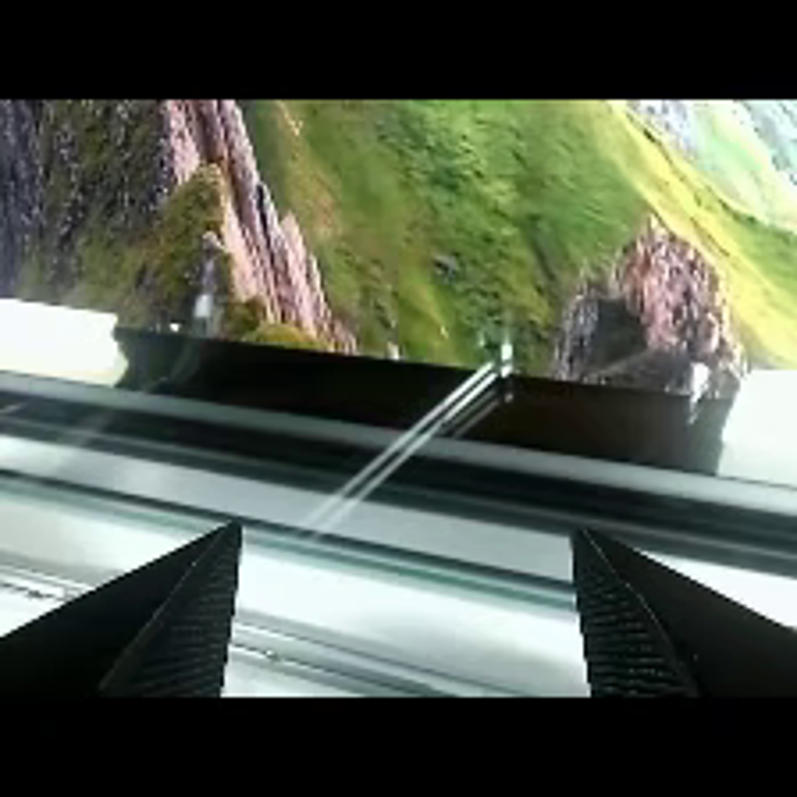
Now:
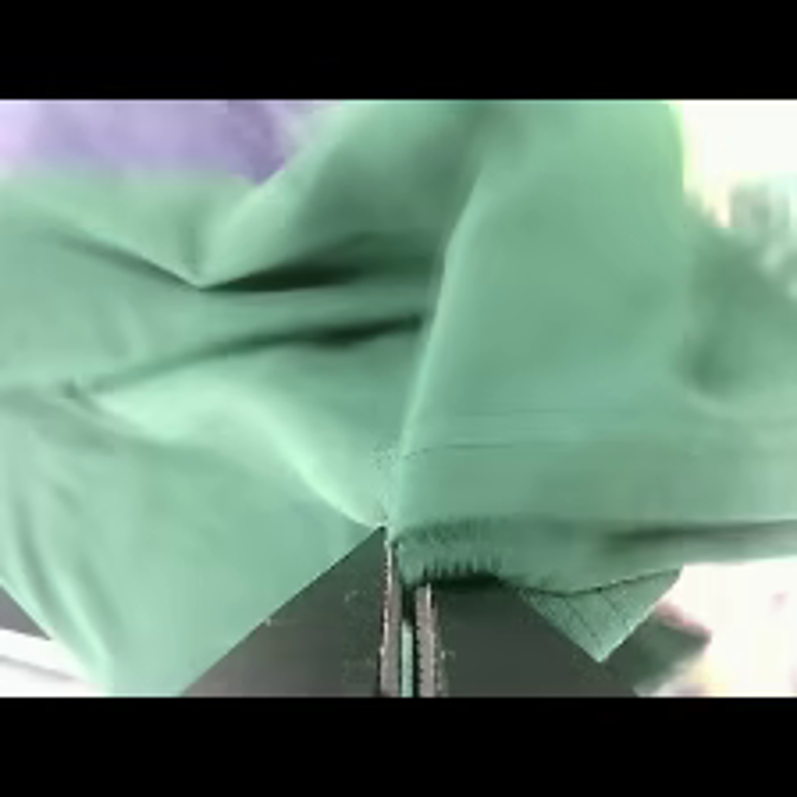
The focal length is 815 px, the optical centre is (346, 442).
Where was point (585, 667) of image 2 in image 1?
on the gripper
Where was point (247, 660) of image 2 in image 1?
on the gripper
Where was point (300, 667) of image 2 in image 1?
on the gripper
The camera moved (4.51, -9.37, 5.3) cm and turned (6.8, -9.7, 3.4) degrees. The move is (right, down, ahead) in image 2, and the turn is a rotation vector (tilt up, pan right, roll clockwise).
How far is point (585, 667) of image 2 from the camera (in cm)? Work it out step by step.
Match in image 1: it moves with the camera, so can't triangulate
Depth ≈ 11.0 cm
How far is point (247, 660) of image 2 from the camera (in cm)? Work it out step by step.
Match in image 1: it moves with the camera, so can't triangulate
Depth ≈ 11.1 cm
